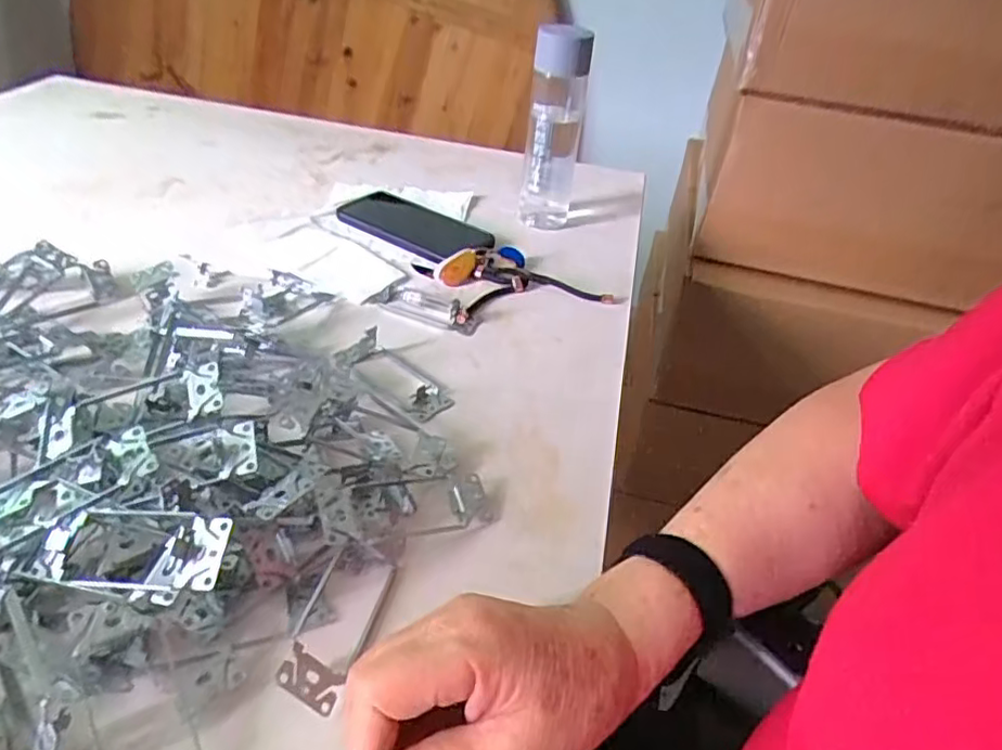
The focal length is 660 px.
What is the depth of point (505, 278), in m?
0.624
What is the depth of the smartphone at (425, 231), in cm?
70.6
